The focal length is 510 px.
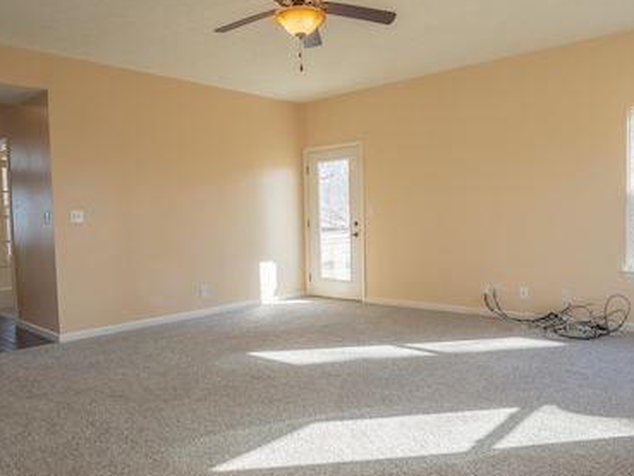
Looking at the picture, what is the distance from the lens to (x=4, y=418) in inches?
117

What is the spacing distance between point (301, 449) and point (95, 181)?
375 cm

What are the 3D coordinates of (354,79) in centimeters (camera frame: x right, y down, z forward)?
(44, -184, 605)

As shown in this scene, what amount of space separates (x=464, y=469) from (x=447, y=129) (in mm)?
4258

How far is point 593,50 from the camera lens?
4799 mm

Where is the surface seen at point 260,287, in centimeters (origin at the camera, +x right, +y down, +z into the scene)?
(-74, 65, 668)

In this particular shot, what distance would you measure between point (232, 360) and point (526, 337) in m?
2.58

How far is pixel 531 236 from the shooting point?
524 cm

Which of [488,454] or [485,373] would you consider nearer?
[488,454]

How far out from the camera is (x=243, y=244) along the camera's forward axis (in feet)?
21.2

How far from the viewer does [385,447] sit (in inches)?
97.9

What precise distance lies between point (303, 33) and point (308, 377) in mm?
2323

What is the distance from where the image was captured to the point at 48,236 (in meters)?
4.96

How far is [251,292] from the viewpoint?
6.57 meters

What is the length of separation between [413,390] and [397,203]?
331 centimetres

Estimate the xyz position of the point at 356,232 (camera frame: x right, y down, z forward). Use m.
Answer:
(0.51, -0.06, 6.67)

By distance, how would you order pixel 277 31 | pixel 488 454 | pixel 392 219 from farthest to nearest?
pixel 392 219
pixel 277 31
pixel 488 454

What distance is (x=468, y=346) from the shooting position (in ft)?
14.2

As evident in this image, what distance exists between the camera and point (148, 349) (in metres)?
4.50

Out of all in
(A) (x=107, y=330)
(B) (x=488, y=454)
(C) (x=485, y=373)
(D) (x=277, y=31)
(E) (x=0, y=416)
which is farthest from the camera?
(A) (x=107, y=330)

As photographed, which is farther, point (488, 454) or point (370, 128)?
point (370, 128)

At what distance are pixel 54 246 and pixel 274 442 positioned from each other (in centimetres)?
339

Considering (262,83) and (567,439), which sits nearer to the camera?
(567,439)
